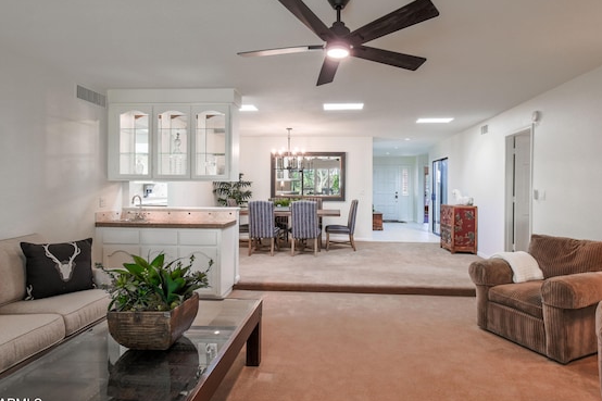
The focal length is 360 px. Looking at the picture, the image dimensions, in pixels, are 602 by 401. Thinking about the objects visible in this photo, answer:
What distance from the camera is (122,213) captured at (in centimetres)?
458

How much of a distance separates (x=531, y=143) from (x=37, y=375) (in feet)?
17.1

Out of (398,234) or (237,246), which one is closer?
(237,246)

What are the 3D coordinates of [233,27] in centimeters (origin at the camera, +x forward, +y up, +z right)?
(259, 124, -49)

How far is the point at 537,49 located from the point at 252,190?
6.27 m

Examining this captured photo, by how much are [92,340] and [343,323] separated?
2.07 metres

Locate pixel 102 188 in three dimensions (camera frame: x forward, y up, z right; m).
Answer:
(4.28, 0.14, -2.30)

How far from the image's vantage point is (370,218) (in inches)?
313

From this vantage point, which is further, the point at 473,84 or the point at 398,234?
the point at 398,234

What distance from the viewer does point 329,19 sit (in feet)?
8.04

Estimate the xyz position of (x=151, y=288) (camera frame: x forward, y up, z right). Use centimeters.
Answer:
(187, -45, -76)

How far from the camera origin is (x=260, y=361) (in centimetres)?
260

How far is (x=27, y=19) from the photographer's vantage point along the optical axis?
2.52 metres

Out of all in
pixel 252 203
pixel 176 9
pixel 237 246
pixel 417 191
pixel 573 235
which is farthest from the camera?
pixel 417 191

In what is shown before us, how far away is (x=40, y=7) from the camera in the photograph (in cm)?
235

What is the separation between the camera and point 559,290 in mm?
2477

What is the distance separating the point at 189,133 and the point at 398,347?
10.5 ft

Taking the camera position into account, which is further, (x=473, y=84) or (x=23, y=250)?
(x=473, y=84)

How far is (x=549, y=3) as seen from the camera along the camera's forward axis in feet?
7.12

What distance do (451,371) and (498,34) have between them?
2.44 meters

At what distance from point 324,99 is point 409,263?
9.16 feet

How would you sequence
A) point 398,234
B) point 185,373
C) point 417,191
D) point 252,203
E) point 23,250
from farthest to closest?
point 417,191 → point 398,234 → point 252,203 → point 23,250 → point 185,373

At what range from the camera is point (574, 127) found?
12.1 feet
